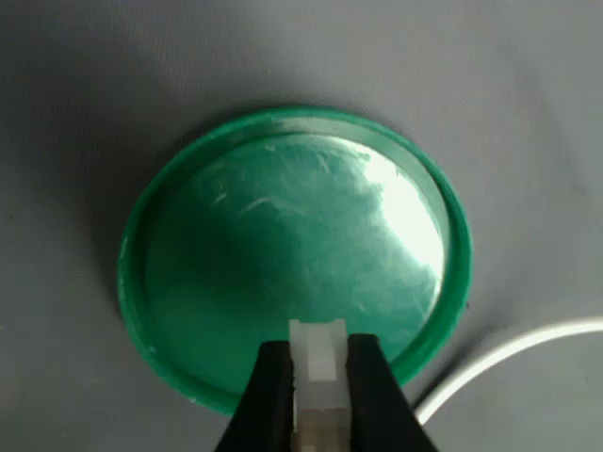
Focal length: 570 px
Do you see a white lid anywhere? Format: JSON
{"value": false}
Where in the image do you see a green lid, and how far from the camera (in centimeters)? Format: JSON
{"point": [283, 253], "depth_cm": 14.2}
Need depth of the spot at (556, 104) from the camera. (in centimeters) Format: JSON
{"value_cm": 13.3}
